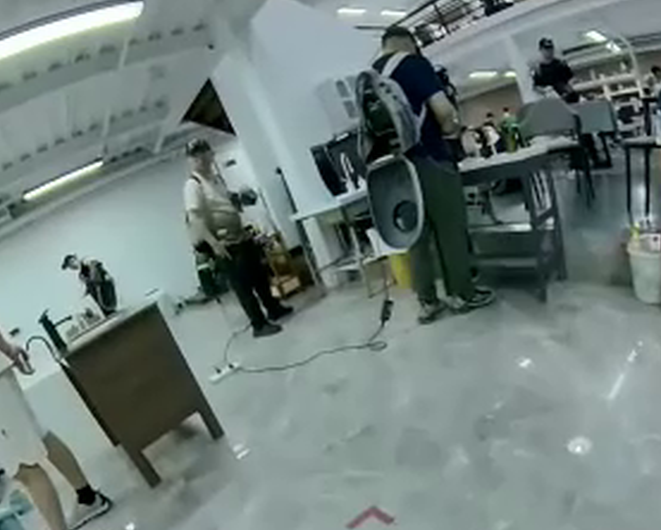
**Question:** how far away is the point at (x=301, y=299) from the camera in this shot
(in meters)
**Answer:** It's about 3.471m away.

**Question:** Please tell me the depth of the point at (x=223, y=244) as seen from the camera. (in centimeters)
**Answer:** 274.0cm or so.

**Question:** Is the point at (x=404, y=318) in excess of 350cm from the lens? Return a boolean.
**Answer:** false

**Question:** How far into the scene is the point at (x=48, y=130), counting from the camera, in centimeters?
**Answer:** Roughly 330.5cm.

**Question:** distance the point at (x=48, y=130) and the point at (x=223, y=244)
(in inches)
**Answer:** Roughly 105.0in.

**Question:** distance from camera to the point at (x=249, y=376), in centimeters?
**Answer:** Maybe 214.1cm.

